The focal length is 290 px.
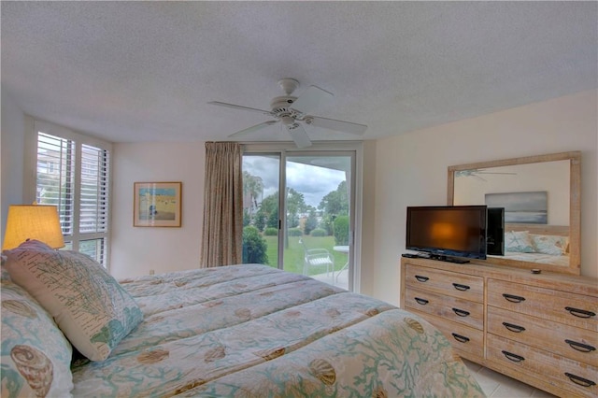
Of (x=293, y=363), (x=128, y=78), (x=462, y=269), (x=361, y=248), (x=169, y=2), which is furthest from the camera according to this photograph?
(x=361, y=248)

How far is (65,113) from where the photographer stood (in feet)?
9.86

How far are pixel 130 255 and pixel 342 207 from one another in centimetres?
323

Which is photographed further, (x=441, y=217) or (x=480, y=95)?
(x=441, y=217)

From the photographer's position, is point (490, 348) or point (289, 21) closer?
point (289, 21)

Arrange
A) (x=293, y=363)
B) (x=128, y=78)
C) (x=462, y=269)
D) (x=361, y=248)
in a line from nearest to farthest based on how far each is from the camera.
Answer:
(x=293, y=363) < (x=128, y=78) < (x=462, y=269) < (x=361, y=248)

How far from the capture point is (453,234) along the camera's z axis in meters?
2.86

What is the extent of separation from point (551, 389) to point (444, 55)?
8.05 feet

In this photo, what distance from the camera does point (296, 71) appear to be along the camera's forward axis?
78.4 inches

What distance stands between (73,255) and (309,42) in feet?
5.15

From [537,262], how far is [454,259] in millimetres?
641

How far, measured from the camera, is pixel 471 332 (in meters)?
2.54

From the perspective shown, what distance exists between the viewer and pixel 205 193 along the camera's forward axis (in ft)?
13.6

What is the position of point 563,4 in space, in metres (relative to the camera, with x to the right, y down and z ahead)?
(1.23, -0.90, 1.34)

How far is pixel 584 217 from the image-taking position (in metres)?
2.27

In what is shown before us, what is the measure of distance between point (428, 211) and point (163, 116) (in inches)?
118

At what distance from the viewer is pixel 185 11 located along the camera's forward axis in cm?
143

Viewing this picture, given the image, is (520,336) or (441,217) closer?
(520,336)

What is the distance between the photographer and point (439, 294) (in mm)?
2771

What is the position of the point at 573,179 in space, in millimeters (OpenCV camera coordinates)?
(2195, -153, 2311)

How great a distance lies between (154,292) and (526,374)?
276 centimetres

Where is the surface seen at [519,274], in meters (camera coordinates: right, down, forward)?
(1.76, 0.60, 2.29)

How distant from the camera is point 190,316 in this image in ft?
4.56
